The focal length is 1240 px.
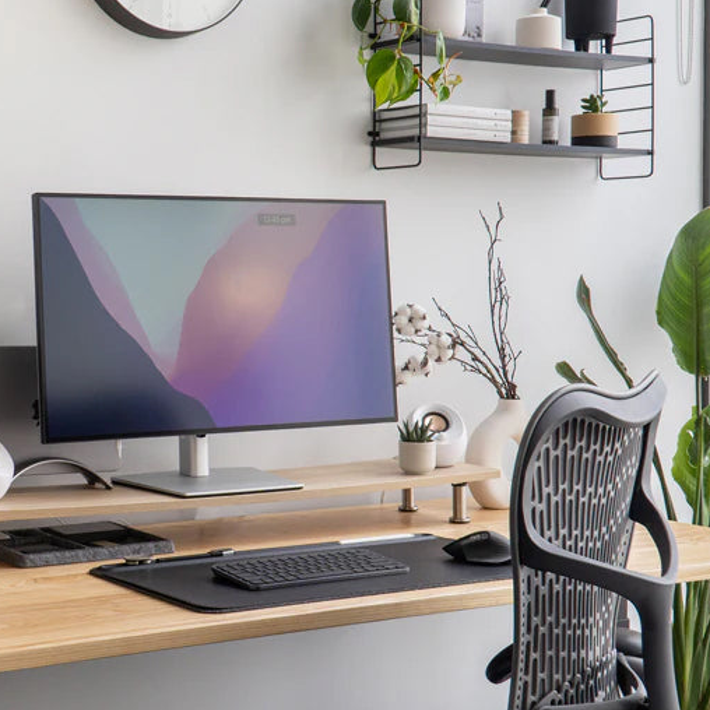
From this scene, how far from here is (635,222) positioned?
3.15m

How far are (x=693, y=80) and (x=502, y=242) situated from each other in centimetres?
79

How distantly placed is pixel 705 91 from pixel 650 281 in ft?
1.78

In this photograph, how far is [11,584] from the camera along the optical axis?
1915mm

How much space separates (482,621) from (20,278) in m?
1.34

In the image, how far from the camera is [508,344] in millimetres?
2896

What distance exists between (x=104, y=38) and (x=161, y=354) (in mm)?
661

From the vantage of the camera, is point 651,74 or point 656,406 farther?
point 651,74

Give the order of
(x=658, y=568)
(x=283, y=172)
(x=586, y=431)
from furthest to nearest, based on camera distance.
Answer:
(x=283, y=172) → (x=658, y=568) → (x=586, y=431)

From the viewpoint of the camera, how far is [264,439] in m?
2.60

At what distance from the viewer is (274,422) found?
7.54ft

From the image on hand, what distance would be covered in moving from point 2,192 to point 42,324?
361 millimetres

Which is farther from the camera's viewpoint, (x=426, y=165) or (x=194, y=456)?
(x=426, y=165)

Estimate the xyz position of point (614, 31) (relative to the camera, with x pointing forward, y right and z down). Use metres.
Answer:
(2.89, 0.60, -0.75)

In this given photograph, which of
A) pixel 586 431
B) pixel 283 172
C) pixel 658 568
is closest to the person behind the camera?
pixel 586 431

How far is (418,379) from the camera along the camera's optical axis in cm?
279

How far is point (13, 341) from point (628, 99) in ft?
5.47

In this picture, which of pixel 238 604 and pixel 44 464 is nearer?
pixel 238 604

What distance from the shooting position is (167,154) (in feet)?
8.11

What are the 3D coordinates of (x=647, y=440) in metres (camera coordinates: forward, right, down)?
(1.70, 0.40, 0.12)

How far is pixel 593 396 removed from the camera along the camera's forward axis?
1541 millimetres

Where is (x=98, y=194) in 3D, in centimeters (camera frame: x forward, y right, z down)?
(212, -44, -27)

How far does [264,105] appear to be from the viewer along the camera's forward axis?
2.58m
